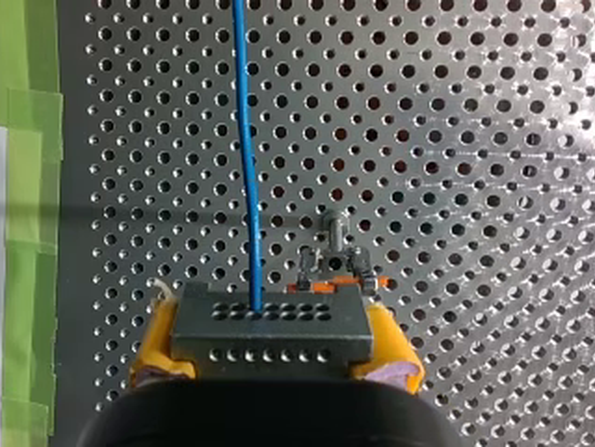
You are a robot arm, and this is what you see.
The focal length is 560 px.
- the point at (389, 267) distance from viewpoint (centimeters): 38.5
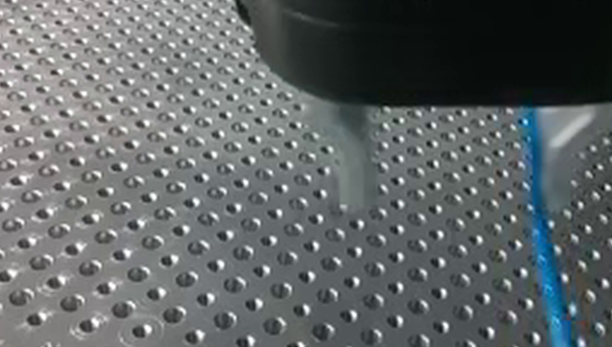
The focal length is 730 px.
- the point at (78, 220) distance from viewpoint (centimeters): 34.5
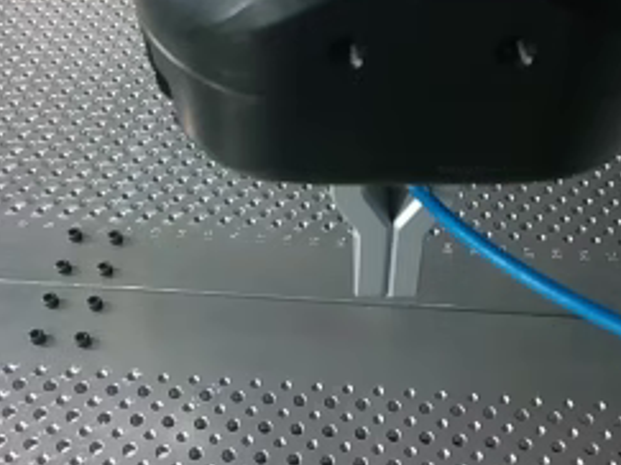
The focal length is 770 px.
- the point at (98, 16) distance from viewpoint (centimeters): 76.6
